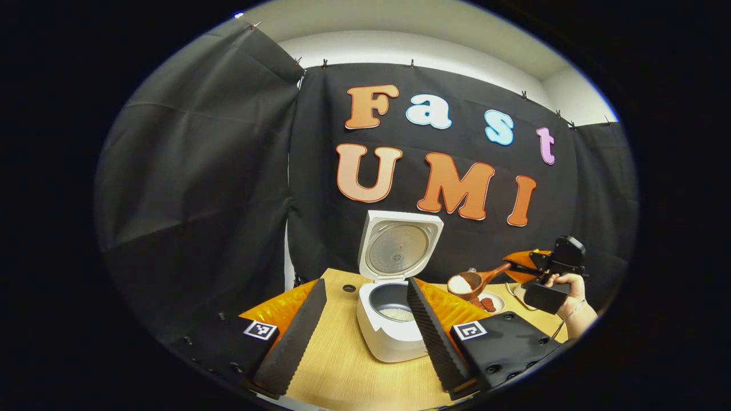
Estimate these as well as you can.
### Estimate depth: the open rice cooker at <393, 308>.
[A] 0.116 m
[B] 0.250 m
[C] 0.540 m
[C]

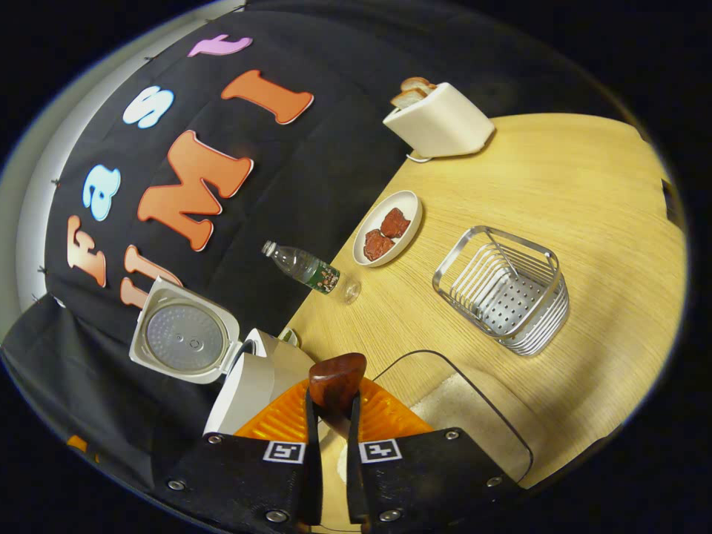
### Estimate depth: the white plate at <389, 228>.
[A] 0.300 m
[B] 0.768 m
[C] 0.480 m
[C]

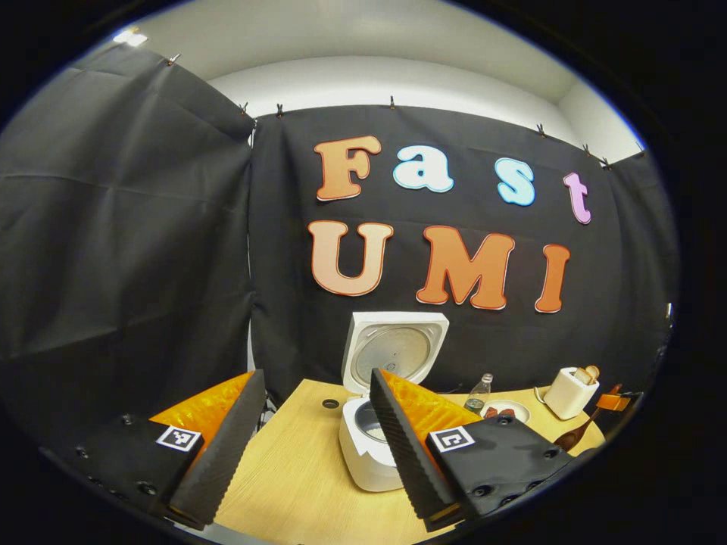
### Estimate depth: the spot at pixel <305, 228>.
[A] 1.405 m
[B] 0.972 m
[B]

